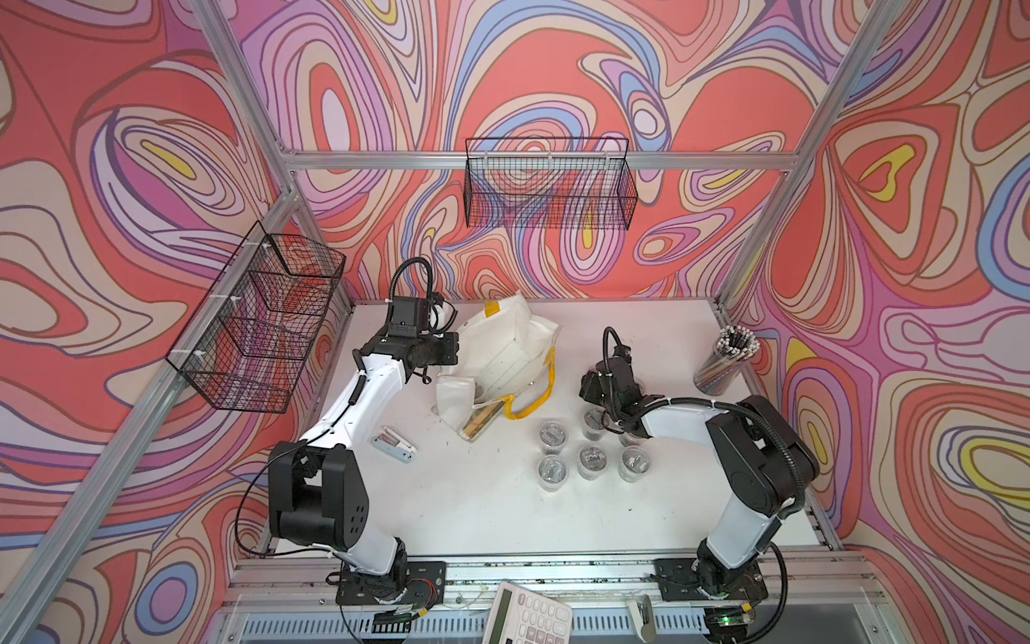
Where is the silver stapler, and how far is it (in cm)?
(391, 444), 90.5 cm
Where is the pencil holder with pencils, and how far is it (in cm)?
(718, 372), 95.3 cm
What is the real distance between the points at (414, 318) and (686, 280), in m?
0.899
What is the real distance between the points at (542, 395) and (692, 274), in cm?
61.9
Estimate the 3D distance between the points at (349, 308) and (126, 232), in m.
0.678
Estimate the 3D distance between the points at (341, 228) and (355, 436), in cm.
75.6
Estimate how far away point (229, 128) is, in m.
0.766
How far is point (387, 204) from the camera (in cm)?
101.0
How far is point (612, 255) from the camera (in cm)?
114.9
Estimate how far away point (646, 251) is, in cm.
113.0
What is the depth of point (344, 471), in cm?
43.0
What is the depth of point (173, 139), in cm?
63.8
